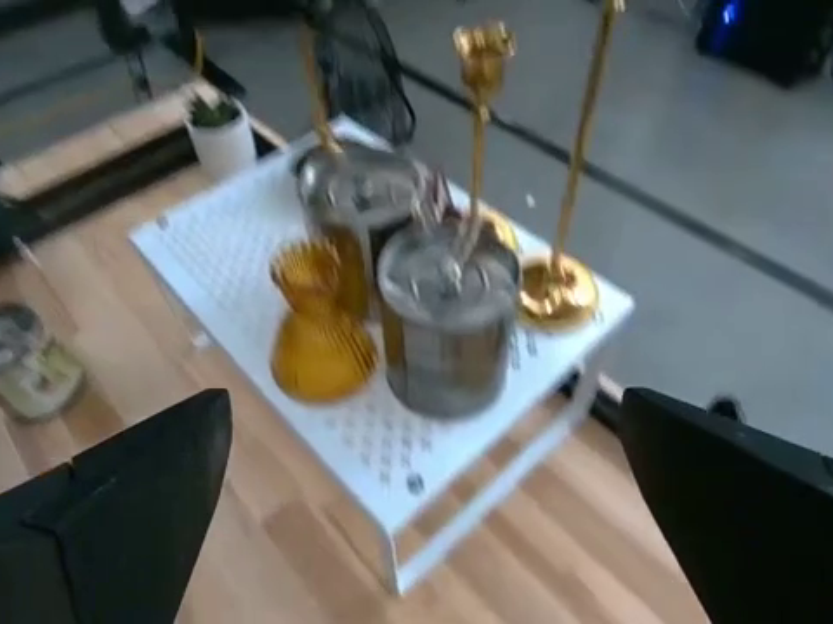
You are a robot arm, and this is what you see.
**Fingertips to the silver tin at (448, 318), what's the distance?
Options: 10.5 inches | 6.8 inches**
6.8 inches

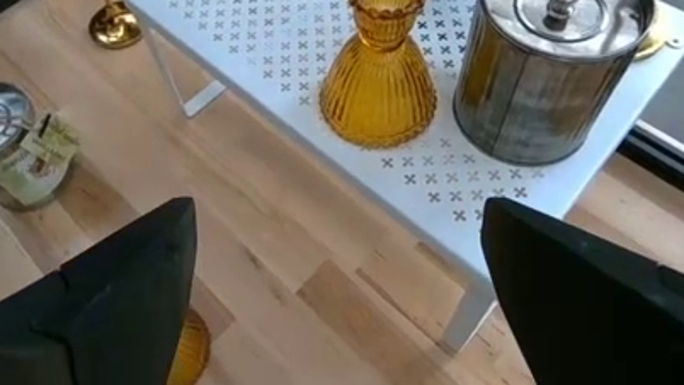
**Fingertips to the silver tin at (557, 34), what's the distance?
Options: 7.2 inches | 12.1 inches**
7.2 inches

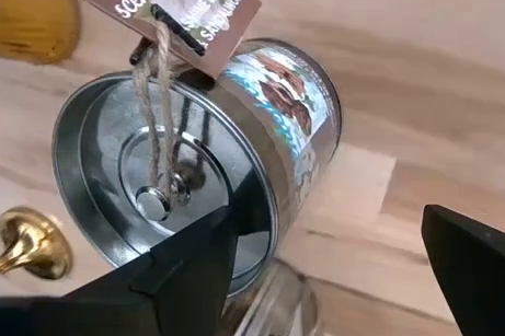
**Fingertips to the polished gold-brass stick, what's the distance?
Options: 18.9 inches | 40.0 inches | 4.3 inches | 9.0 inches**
9.0 inches

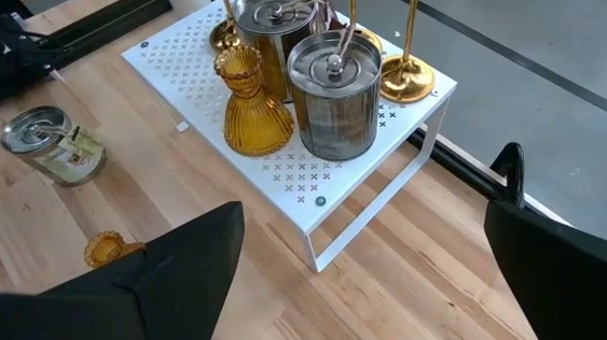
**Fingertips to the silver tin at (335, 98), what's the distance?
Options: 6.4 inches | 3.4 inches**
6.4 inches

